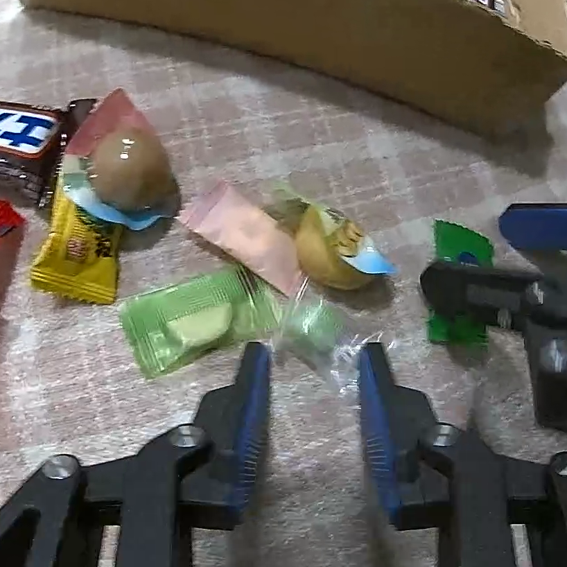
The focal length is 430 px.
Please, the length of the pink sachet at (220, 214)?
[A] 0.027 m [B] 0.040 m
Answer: [B]
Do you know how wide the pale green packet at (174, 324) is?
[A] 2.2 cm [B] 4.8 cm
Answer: [A]
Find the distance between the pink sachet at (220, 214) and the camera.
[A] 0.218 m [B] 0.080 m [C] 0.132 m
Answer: [C]
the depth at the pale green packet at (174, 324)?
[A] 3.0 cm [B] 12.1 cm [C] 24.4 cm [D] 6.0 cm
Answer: [B]
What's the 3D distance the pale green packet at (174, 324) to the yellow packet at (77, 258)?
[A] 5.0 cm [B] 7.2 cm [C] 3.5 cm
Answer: [C]
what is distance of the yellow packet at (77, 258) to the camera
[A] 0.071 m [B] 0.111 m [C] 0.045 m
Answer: [B]
